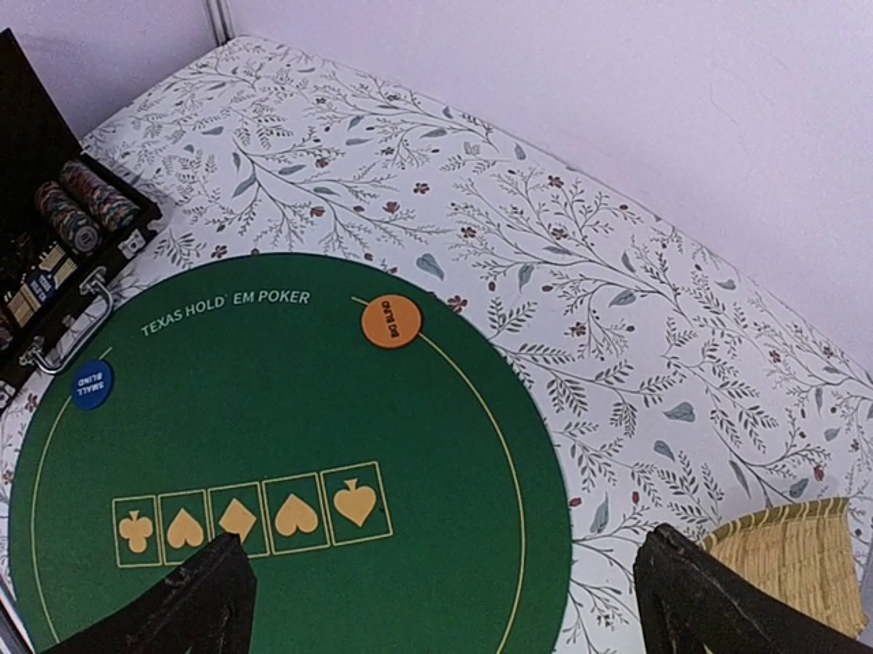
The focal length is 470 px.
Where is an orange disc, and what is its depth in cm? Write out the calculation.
Position in the image: (392, 316)
Edges: (362, 321), (422, 321)
Size in the image = 422 - 362 = 60 px
Real size: about 4.9 cm
Distance from the camera = focal length * real size / size in the image = 470 * 4.9 / 60 = 38.4 cm
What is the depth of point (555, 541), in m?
0.301
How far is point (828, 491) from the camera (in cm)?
31.7
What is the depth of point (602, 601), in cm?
28.1
